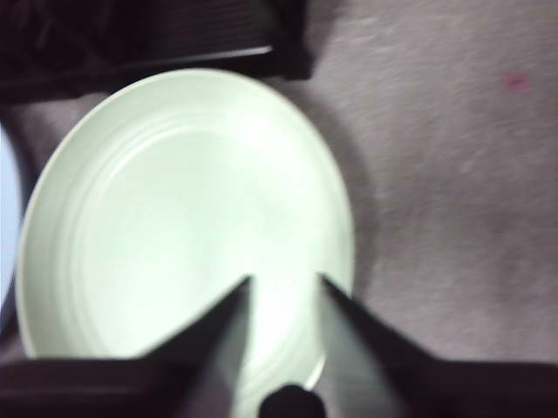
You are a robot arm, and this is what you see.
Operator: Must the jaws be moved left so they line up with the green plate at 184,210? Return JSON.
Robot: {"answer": true}
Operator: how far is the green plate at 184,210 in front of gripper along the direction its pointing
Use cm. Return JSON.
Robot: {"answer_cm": 10.6}
